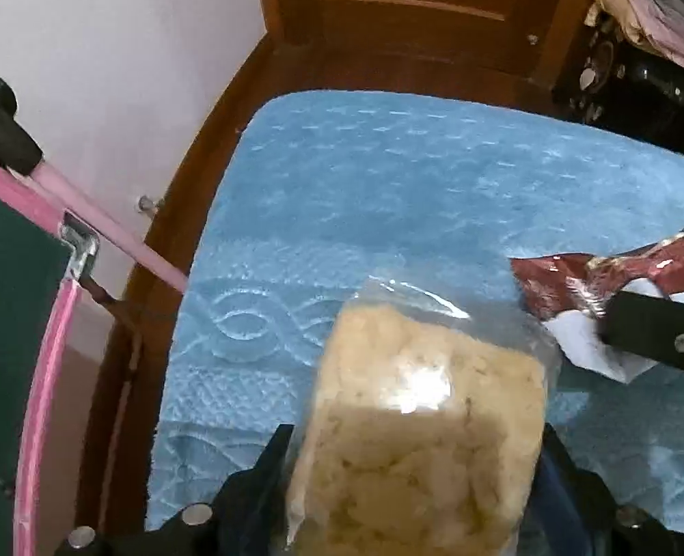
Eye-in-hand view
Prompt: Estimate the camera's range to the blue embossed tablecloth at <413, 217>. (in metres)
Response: 0.147

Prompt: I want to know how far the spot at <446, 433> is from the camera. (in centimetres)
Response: 9.0

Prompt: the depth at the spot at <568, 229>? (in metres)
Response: 0.141

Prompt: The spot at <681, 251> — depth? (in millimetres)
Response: 111

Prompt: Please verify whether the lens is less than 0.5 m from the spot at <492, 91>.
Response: No.

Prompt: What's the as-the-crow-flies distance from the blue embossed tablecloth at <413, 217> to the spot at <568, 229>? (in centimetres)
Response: 5.9

